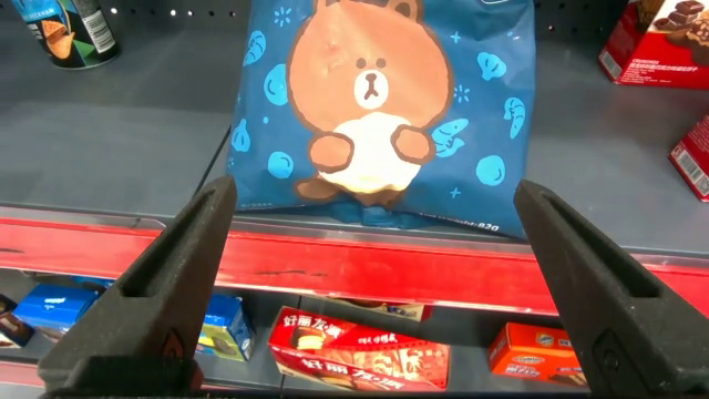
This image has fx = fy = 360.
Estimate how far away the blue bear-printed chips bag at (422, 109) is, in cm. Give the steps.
Real size ≈ 16.3 cm
Edges: (239, 96), (528, 118)
Size in the image = √((528 − 239)² + (118 − 96)²) = 290 px
Distance = focal length × real size / size in the image = 360 × 16.3 / 290 = 20.2 cm
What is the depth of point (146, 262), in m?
0.081
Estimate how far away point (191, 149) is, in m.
0.293
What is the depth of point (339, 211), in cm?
23.6
